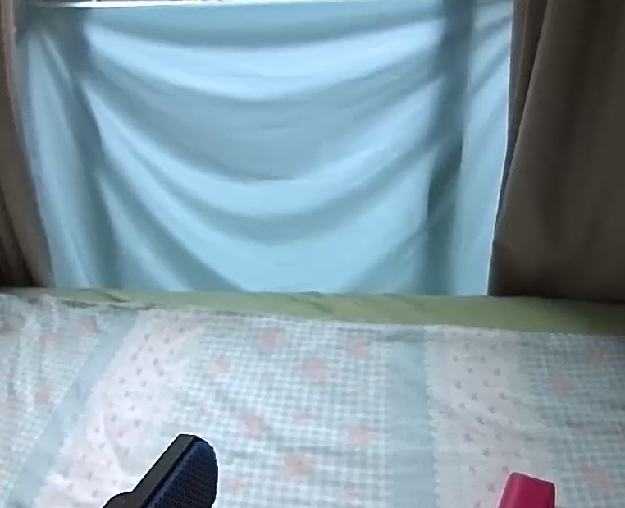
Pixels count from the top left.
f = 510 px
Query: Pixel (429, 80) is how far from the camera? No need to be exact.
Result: I'd estimate 1.06 m.
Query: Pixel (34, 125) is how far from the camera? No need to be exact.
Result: I'd estimate 1.24 m.
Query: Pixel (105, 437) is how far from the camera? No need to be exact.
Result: I'd estimate 0.76 m.
